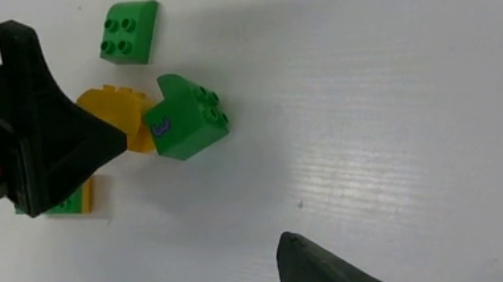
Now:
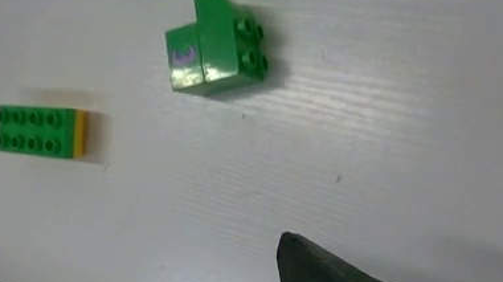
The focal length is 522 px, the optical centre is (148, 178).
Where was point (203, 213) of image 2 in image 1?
[194, 251]
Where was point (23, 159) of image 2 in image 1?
[38, 224]
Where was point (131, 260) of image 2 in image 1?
out of view
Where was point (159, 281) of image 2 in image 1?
out of view
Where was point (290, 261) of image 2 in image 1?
on the gripper
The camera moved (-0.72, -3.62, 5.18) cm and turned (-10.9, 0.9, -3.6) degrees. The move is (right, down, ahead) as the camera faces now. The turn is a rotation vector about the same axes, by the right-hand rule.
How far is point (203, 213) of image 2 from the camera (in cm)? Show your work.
Same point in image 1: (194, 251)
Lens distortion: small
Corrected for the turn = (194, 251) rotated by (10.9, -0.9, 3.6) degrees = (184, 154)
Shift in y = 154 - 213 = -59 px
Pixels from centre = 154 - 178 = -24 px
Depth = (focal length · move down - pixels from centre · move ahead) / shift = (522 · (-3.62) - (-24) · 5.18) / (-59) = (-1889.64 - (-124.32)) / (-59) = -1765.32 / (-59) = 29.9 cm
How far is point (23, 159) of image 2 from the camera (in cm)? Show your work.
Same point in image 1: (38, 224)
Lens distortion: small
Corrected for the turn = (38, 224) rotated by (10.9, -0.9, 3.6) degrees = (30, 117)
Shift in y = 117 - 159 = -42 px
Pixels from centre = 117 - 178 = -61 px
Depth = (focal length · move down - pixels from centre · move ahead) / shift = (522 · (-3.62) - (-61) · 5.18) / (-42) = (-1889.64 - (-315.98)) / (-42) = -1573.66 / (-42) = 37.5 cm
